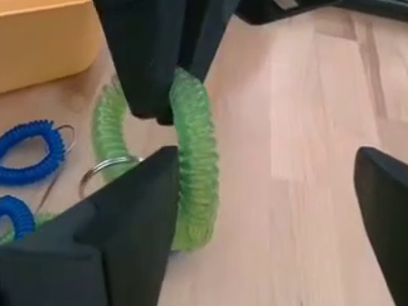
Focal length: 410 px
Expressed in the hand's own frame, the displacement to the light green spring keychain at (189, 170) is 2.0 centimetres left, 0.1 centimetres up and 0.1 centimetres forward.
